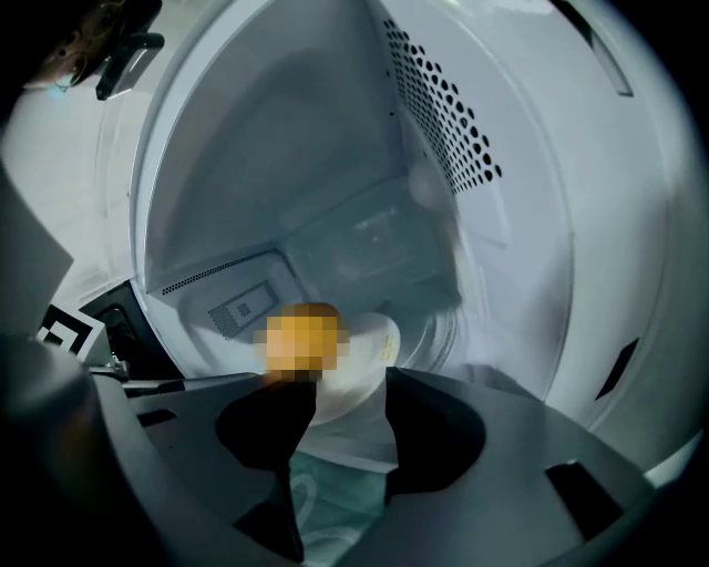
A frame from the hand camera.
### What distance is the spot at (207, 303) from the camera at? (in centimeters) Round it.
19 cm

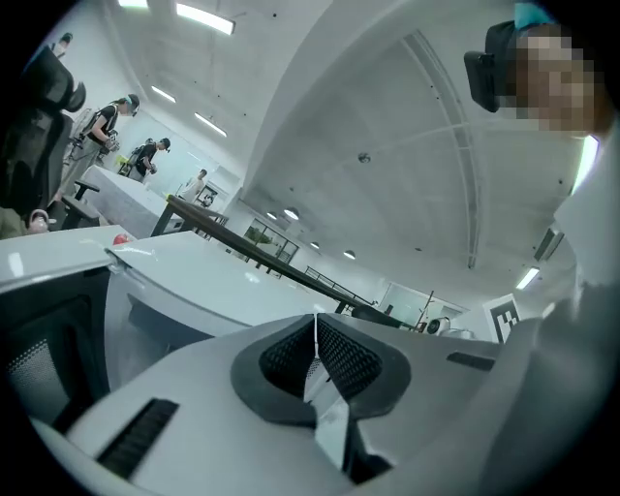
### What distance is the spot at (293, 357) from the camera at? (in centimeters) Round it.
8 cm

